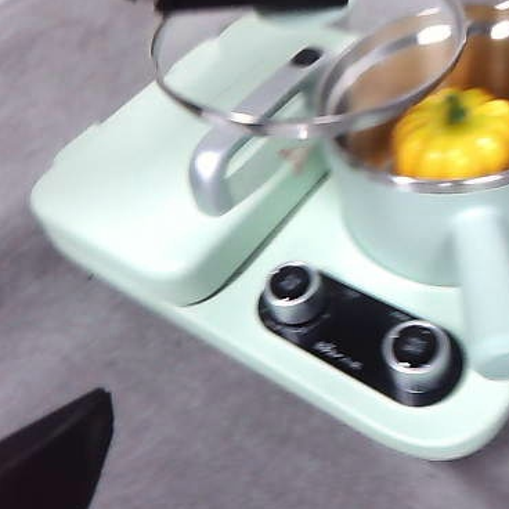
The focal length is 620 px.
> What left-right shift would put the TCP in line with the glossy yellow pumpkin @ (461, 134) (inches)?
2.8 in right to line up with the glossy yellow pumpkin @ (461, 134).
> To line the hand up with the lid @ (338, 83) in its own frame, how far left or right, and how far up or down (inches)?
Aligning the claw with the lid @ (338, 83) in the end effector's frame takes 0.1 in left and 1.4 in up.
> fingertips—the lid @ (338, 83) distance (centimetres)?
Close to 27.8 cm.
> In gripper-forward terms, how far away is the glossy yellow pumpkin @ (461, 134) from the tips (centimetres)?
The glossy yellow pumpkin @ (461, 134) is 26.4 cm ahead.
